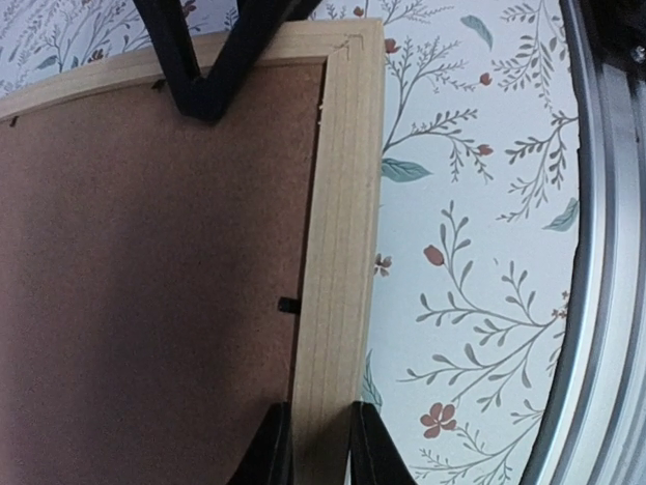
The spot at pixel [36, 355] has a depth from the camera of twelve centimetres.
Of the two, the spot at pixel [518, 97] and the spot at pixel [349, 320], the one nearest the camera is the spot at pixel [349, 320].
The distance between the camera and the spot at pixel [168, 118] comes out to twelve centimetres.
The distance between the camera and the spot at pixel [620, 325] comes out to fourteen centimetres.
